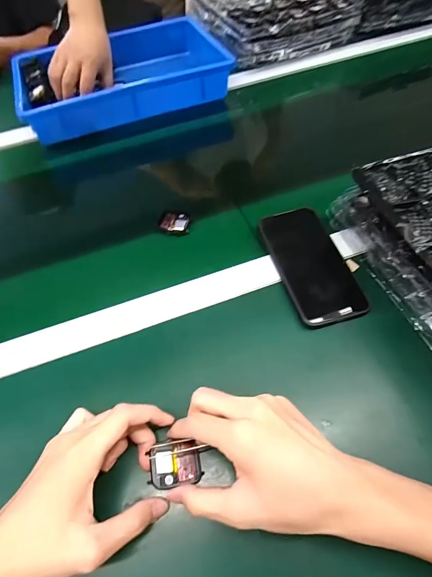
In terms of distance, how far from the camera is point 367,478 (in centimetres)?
24.0

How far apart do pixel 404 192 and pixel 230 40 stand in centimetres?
53.2

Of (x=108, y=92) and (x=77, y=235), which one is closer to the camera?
(x=108, y=92)

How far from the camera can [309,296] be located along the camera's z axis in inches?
14.90

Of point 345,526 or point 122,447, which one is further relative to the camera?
point 122,447

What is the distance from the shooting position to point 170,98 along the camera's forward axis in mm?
600

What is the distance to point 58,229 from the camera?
1.36 m

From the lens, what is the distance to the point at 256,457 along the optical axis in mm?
234

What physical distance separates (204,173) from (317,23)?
1.917 ft

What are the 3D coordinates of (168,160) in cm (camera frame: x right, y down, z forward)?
(-17.6, -46.1, 120.8)

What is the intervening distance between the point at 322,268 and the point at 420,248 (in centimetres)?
9.7

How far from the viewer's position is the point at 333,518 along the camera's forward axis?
231 millimetres

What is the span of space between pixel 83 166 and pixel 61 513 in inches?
48.10

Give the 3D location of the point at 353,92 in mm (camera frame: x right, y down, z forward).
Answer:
(361, -518, 918)

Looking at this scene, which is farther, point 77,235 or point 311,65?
point 77,235

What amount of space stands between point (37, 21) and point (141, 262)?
87.7 centimetres

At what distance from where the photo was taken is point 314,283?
38.2 centimetres

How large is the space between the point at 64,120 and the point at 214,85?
0.878ft

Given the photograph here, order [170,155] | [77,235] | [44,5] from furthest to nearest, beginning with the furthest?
1. [77,235]
2. [170,155]
3. [44,5]

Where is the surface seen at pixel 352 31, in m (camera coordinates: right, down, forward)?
(0.283, -0.536, 0.728)

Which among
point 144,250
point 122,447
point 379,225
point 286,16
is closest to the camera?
point 122,447

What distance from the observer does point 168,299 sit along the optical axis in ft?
1.26

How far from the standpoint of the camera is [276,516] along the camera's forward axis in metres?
0.23
